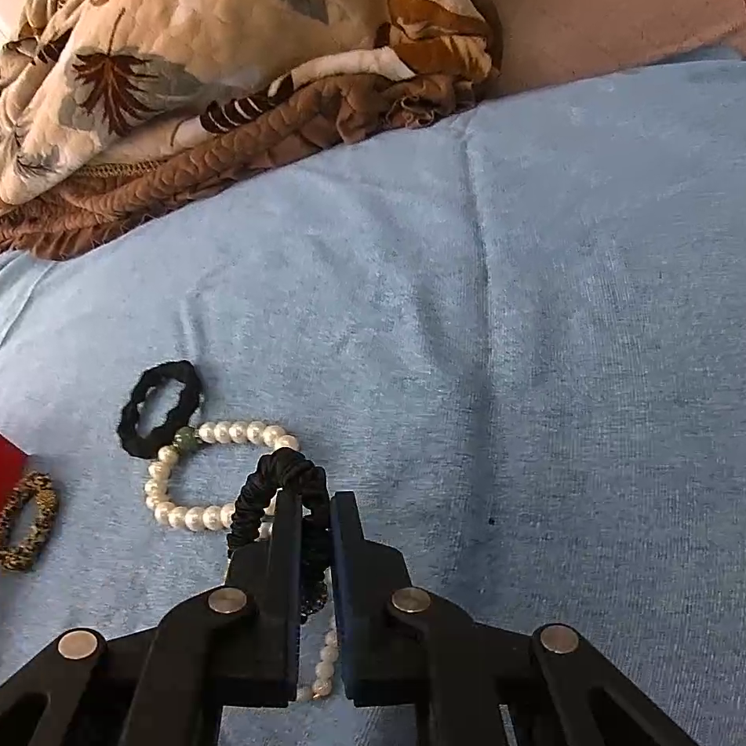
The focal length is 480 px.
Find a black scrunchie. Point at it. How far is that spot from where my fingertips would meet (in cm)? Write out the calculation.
Where the fingertips would meet: pixel (311, 511), depth ≈ 12.9 cm
Black scrunchie: pixel (182, 373), depth ≈ 24.6 cm
Forward = object depth − fingertip depth = 24.6 − 12.9 = 11.7 cm
Right of the fingertips ≈ -6.6 cm
Down from the fingertips ≈ -4.0 cm
Total distance = √(forward² + right² + down²) = √(11.7² + (-6.6)² + (-4.0)²) = 14.0 cm
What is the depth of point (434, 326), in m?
0.194
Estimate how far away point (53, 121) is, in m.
0.358
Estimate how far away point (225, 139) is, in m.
0.366
